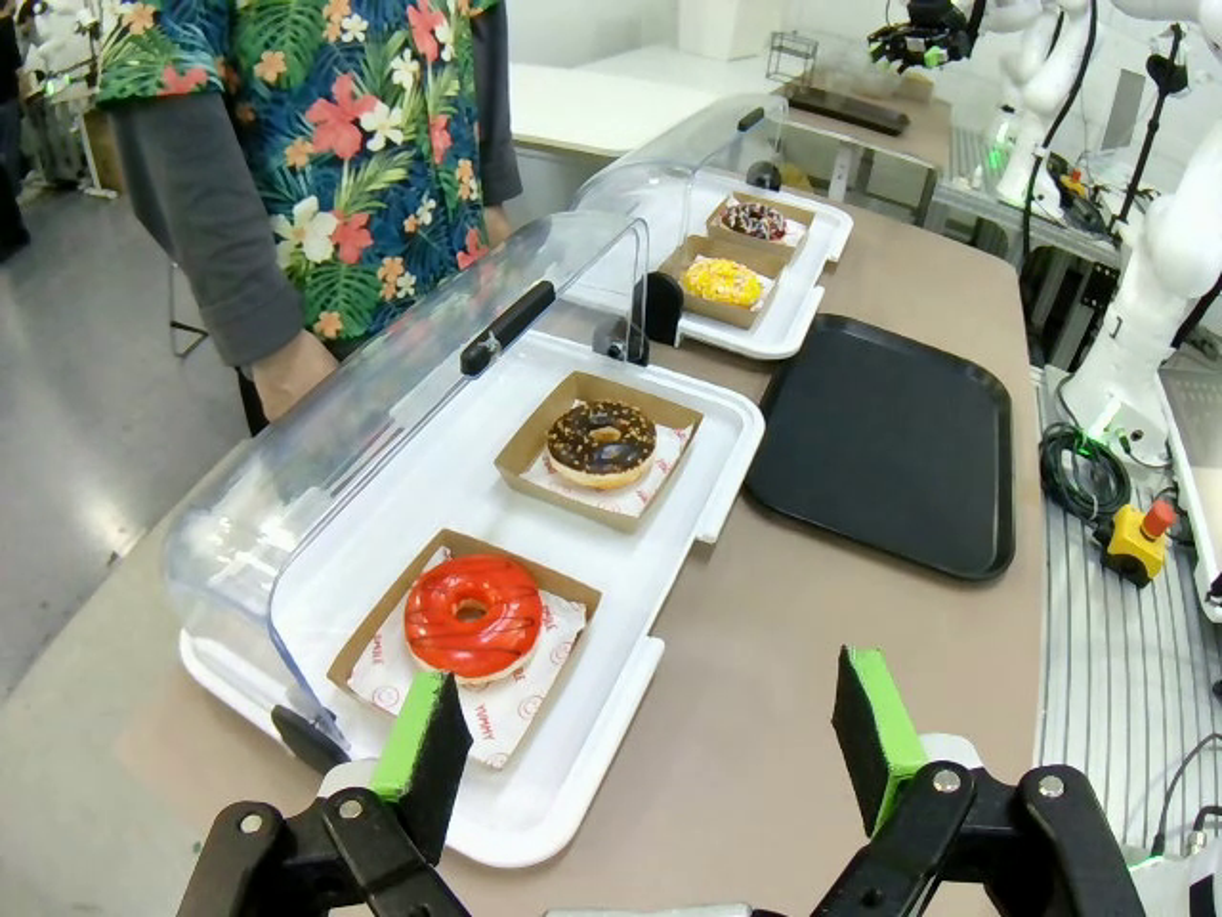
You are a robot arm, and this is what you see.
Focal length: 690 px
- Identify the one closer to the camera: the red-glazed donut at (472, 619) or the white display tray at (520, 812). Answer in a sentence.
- Weighing the red-glazed donut at (472, 619) against the white display tray at (520, 812) for camera distance, the nearer is the white display tray.
